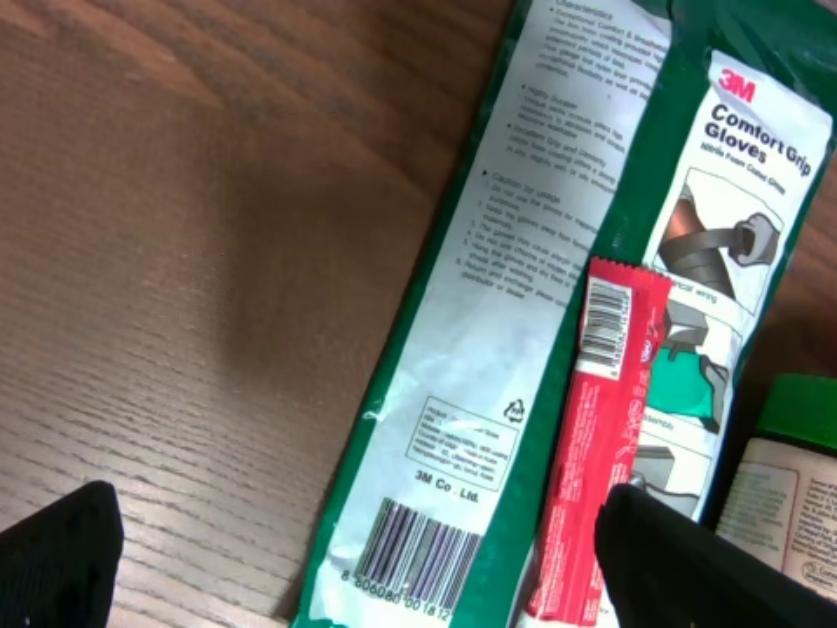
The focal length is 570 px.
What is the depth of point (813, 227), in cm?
22.4
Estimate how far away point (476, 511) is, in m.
0.19
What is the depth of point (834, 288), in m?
0.23
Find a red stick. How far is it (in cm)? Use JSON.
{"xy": [598, 454], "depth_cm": 19.0}
